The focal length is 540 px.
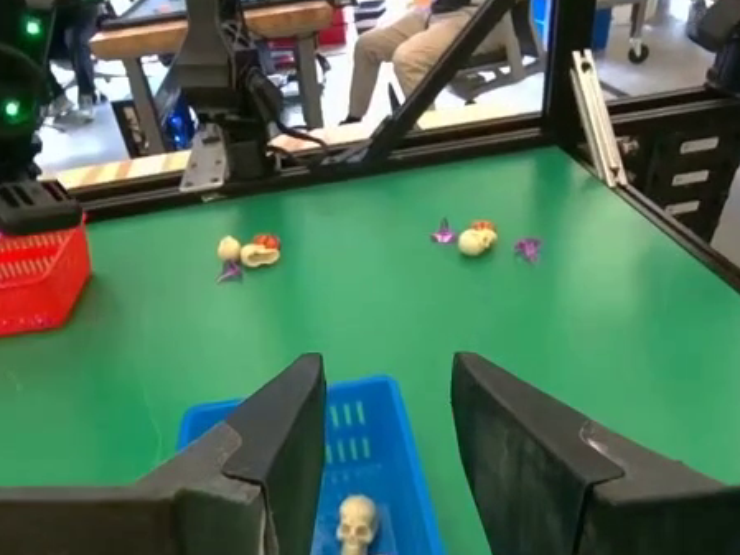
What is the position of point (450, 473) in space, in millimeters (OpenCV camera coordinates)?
(45, 110, 300)

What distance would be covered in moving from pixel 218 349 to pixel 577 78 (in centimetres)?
46.0

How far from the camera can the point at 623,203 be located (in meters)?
0.526

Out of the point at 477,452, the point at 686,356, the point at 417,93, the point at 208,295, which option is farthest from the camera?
the point at 417,93

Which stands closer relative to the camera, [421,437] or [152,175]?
[421,437]

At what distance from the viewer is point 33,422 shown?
1.156 feet

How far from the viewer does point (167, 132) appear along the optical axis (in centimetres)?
189.6

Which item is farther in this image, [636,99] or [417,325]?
[636,99]

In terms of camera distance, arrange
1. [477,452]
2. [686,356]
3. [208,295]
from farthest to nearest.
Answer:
[208,295] → [686,356] → [477,452]

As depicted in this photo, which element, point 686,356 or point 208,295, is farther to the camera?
point 208,295

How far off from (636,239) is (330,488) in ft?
1.133

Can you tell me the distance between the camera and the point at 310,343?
0.401 metres

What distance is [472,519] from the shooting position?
0.277 metres

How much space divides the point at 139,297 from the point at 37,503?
1.546ft

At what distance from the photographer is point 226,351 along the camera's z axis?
399 millimetres

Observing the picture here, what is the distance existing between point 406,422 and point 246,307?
0.747 feet

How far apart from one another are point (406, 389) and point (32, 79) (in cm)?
30.7

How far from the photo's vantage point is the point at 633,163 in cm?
64.8

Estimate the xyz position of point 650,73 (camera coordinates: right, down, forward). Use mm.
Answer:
(1503, -1100, 2966)

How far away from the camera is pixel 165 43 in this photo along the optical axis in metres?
1.568

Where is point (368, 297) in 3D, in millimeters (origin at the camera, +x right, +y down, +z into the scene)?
(-2, 17, 442)

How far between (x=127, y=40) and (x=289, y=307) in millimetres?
1492

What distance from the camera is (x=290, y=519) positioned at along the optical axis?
0.235 ft
